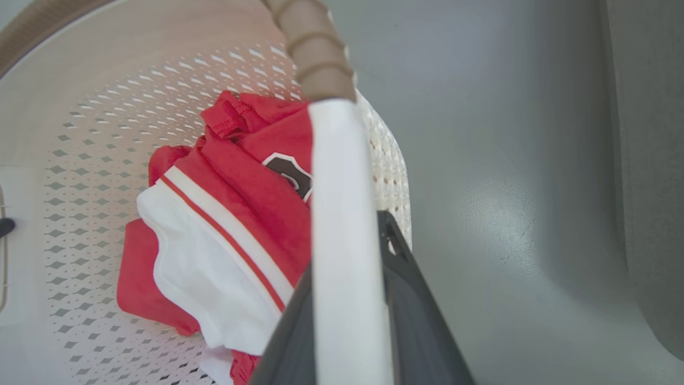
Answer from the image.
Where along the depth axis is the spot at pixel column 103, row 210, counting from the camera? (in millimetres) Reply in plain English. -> The range from the camera to the spot at pixel column 103, row 210 is 205 mm.
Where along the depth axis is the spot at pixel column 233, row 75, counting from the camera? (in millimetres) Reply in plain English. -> The range from the camera to the spot at pixel column 233, row 75 is 166 mm.
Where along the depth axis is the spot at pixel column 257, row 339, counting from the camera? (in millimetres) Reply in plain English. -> The range from the camera to the spot at pixel column 257, row 339 is 141 mm.
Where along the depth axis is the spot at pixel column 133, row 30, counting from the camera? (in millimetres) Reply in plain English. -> The range from the camera to the spot at pixel column 133, row 30 is 139 mm.
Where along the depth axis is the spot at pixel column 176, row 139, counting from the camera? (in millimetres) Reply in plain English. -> The range from the camera to the spot at pixel column 176, row 139 is 218 mm.
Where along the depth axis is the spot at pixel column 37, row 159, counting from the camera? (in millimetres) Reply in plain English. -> The range from the camera to the spot at pixel column 37, row 159 is 174 mm.
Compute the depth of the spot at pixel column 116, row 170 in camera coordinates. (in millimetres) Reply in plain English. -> Seen from the camera, the spot at pixel column 116, row 170 lies at a depth of 208 mm.
